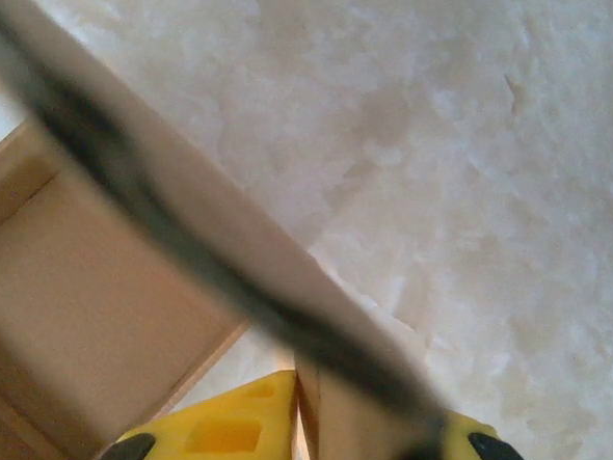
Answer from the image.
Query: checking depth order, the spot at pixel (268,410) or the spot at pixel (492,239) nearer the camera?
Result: the spot at pixel (268,410)
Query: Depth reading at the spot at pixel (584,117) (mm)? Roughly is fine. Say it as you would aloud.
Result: two hundred eighty-five millimetres
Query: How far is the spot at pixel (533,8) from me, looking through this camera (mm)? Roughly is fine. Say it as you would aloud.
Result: two hundred eighty-nine millimetres
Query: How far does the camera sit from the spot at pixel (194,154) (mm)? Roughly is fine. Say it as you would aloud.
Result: two hundred sixty-one millimetres
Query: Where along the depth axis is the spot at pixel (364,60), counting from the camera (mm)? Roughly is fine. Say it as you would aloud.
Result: two hundred seventy-six millimetres
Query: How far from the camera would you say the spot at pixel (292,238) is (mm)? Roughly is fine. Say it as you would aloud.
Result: two hundred sixty-two millimetres
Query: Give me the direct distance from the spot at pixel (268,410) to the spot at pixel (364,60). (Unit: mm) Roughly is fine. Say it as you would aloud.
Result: two hundred fifty-five millimetres
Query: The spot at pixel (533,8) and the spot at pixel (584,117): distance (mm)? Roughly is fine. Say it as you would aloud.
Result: eighty-six millimetres
